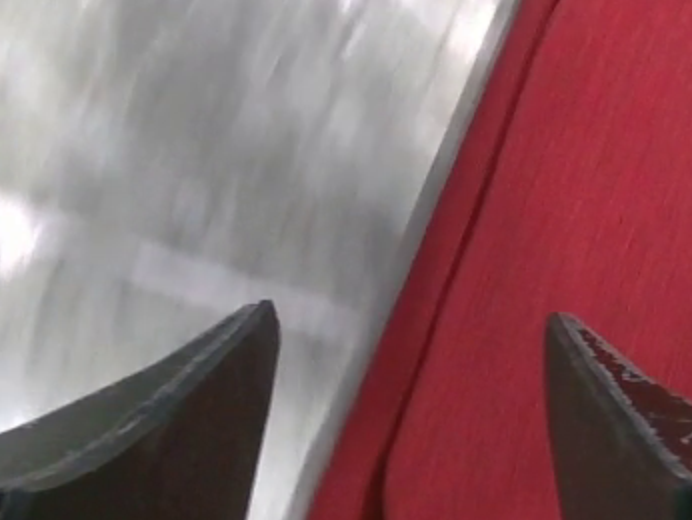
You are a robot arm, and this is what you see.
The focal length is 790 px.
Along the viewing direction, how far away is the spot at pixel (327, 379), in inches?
Its depth is about 7.9 inches.
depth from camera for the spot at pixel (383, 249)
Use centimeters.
Looks like 20.0 centimeters.
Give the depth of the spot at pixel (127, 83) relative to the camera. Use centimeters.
About 18.5 centimeters.
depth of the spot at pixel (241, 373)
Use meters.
The depth is 0.129 meters.
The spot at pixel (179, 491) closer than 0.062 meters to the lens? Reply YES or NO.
NO
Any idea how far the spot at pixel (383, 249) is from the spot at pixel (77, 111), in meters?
About 0.078 meters apart.
